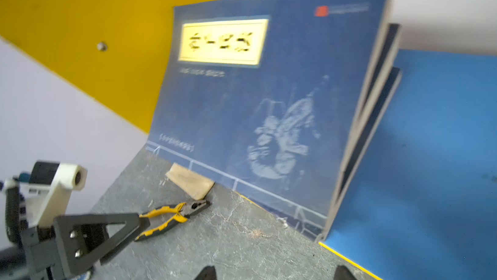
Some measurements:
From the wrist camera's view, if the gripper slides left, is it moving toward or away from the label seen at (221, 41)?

toward

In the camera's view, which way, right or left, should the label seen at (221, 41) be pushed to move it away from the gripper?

left

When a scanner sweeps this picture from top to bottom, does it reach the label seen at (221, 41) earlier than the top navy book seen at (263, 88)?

yes

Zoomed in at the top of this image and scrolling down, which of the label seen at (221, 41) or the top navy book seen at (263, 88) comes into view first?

the label

